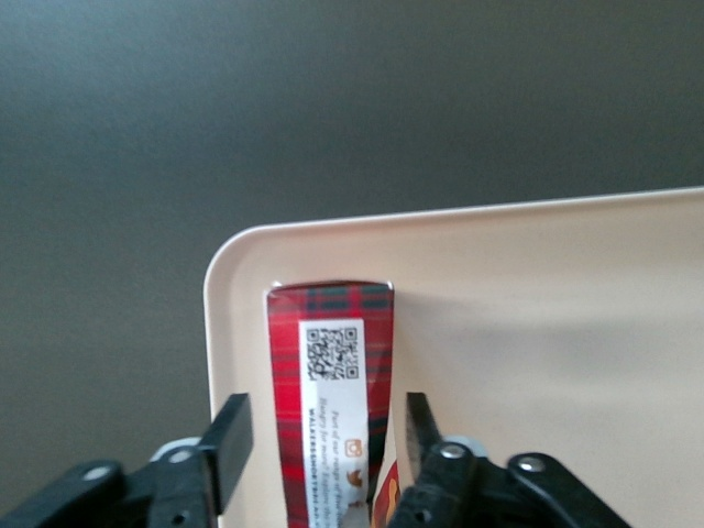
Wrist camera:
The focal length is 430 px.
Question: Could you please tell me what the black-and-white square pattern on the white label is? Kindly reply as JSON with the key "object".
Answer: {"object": "QR code"}

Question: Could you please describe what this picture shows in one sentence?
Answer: A robot gripper's two black fingers reach towards a red tartan package with a white label, which lies in a pale tray on a dark grey surface.

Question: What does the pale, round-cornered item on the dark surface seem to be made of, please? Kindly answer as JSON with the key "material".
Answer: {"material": "plastic"}

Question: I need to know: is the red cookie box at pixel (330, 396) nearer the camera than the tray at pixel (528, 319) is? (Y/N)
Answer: Y

